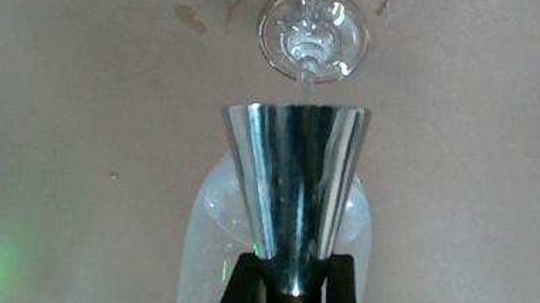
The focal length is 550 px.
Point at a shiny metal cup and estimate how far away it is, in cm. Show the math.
Location: (294, 150)
Edge pixels: (291, 295), (296, 105)
Size in the image = √((296 − 291)² + (295 − 105)²) = 190 px
Actual size ≈ 4.8 cm
Depth = focal length × actual size ÷ size in the image = 550 × 4.8 ÷ 190 = 13.9 cm
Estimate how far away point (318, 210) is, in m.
0.136
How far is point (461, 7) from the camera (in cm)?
31.8
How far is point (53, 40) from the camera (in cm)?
35.8
